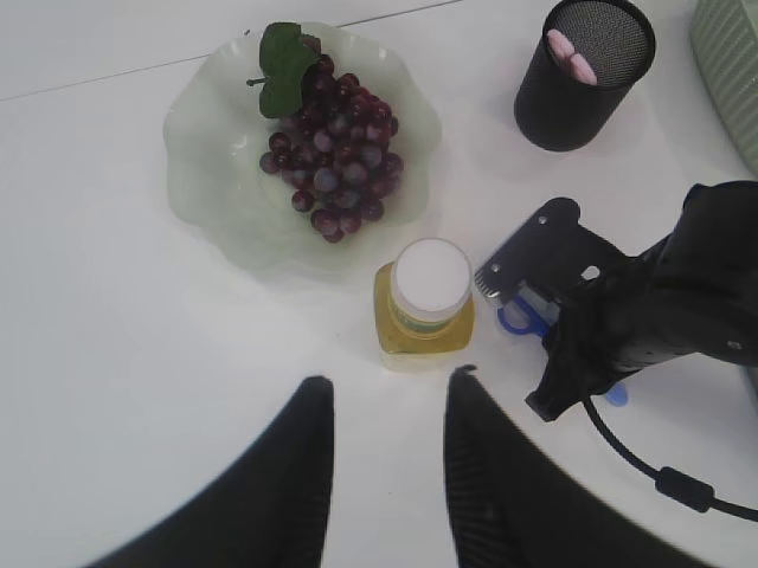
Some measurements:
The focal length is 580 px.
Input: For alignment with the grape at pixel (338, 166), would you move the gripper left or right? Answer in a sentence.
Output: Measured against the claw, the grape at pixel (338, 166) lies left.
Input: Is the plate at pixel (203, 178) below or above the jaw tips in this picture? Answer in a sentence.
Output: In the picture, the plate at pixel (203, 178) is above the jaw tips.
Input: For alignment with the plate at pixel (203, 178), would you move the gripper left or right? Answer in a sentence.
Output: Measured against the claw, the plate at pixel (203, 178) lies left.
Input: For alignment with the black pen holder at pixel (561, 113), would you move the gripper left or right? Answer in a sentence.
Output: Measured against the claw, the black pen holder at pixel (561, 113) lies right.
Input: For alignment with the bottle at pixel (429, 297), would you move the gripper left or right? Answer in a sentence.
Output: Measured against the claw, the bottle at pixel (429, 297) lies right.
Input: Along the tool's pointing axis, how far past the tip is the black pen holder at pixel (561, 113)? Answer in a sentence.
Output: Counting only the direction the gripper points, the black pen holder at pixel (561, 113) is ahead of the jaw tips by 14.8 inches.
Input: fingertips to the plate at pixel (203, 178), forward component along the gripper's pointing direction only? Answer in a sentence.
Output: Along where the gripper points, the separation between its tips and the plate at pixel (203, 178) is 14.5 inches.
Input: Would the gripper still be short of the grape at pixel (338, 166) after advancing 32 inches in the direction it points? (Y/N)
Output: N
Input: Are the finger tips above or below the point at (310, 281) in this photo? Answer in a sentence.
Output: In the photo, the finger tips are below the point at (310, 281).
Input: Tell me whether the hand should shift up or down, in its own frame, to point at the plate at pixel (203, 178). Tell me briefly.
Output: It's down.
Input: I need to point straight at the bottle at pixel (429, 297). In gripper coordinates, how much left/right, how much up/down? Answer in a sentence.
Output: It's 0.8 inches right and 1.6 inches down in the gripper's frame.
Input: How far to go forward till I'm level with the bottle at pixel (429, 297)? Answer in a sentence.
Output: In the gripper's forward direction, the gap from the tips to the bottle at pixel (429, 297) measures 6.0 inches.
